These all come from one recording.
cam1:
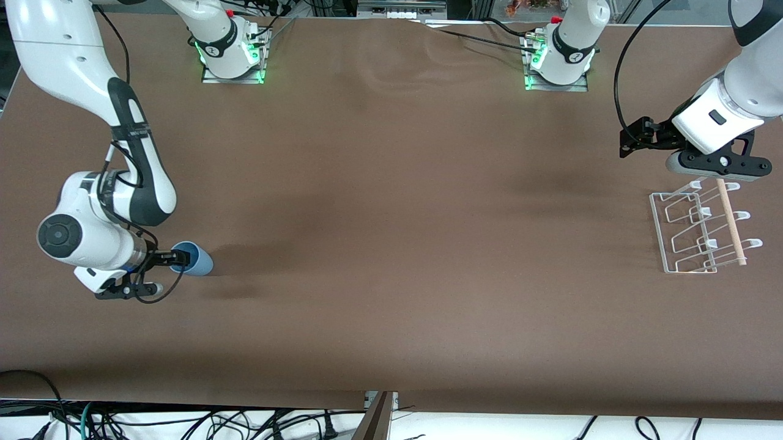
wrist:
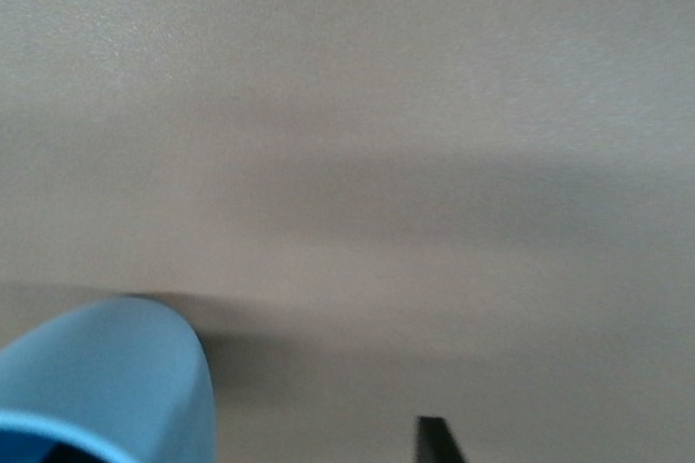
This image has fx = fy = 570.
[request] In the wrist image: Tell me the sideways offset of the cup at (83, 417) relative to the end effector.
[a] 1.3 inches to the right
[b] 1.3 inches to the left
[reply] b
